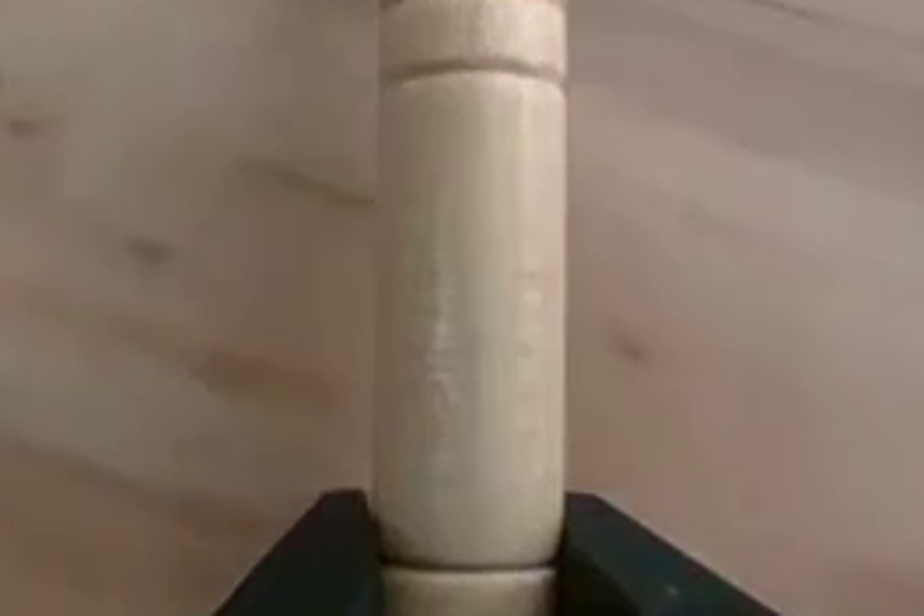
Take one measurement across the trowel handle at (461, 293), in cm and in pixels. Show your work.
Actual span: about 1.7 cm
Edges: (377, 293), (566, 294)
Span in pixels = sqrt((566 - 377)^2 + (294 - 293)^2) = 189 px
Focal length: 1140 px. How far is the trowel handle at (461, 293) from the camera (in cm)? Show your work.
Distance from the camera = focal length * actual span / span in pixels = 1140 * 1.7 / 189 = 10.3 cm
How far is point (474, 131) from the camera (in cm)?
9.8
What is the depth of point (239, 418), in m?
0.132
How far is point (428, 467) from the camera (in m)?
0.096
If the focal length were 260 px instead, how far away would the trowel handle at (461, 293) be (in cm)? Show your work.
Distance from the camera = focal length * actual span / span in pixels = 260 * 1.7 / 189 = 2.3 cm
